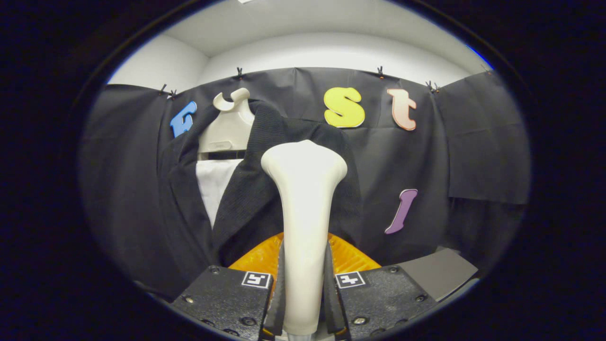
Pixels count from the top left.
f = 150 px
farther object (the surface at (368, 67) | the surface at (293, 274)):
the surface at (368, 67)
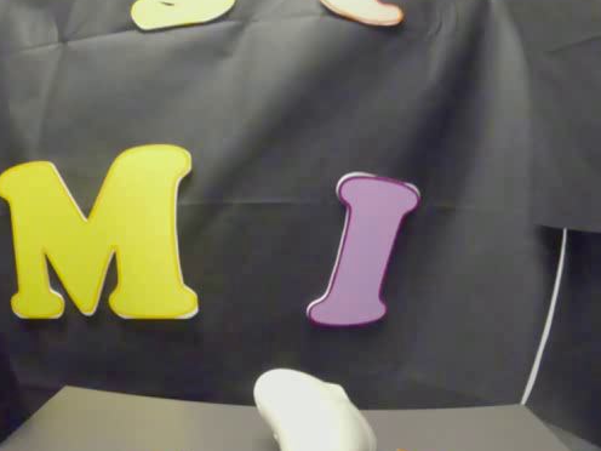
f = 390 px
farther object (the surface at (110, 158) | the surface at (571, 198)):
the surface at (110, 158)
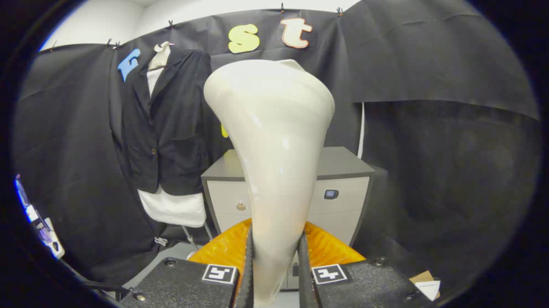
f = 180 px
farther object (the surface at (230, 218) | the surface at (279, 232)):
the surface at (230, 218)
